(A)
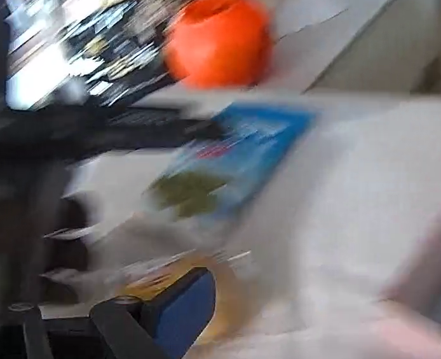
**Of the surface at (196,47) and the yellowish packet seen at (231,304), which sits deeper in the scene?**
surface at (196,47)

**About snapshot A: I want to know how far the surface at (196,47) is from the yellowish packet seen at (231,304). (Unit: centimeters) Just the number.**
44.4

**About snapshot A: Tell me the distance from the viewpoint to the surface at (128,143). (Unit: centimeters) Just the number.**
28.5

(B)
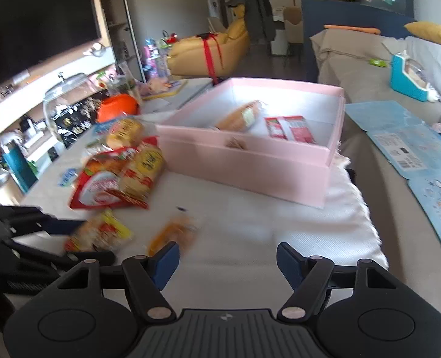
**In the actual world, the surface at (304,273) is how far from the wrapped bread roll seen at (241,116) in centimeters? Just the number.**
28.5

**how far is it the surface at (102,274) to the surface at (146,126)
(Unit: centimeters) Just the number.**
40.2

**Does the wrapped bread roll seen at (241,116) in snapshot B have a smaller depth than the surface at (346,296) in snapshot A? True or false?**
false

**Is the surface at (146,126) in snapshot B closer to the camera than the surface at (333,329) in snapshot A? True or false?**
false

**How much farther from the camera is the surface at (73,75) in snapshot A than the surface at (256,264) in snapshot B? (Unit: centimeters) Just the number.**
60.3

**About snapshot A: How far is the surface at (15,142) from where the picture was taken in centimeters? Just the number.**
26.1

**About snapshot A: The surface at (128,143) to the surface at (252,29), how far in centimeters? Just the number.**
39.3

